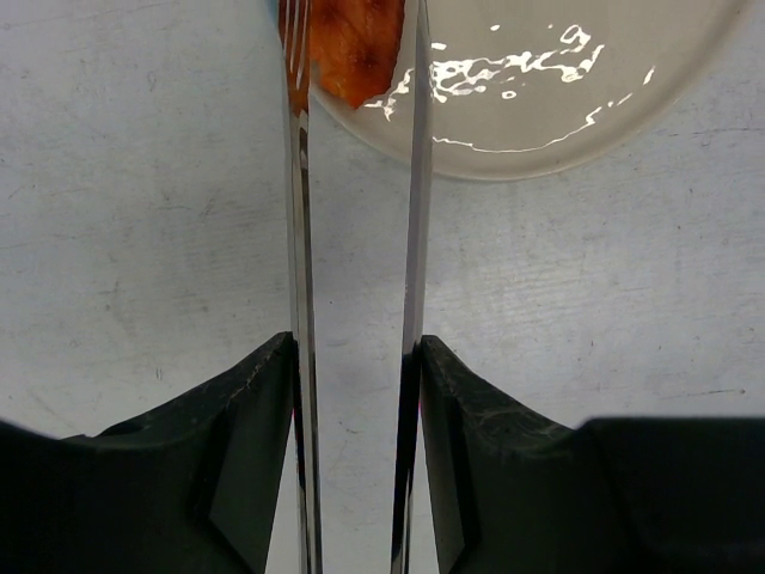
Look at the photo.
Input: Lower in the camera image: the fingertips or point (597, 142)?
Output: the fingertips
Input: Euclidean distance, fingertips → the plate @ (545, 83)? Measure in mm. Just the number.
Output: 145
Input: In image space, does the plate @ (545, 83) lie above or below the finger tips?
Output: above
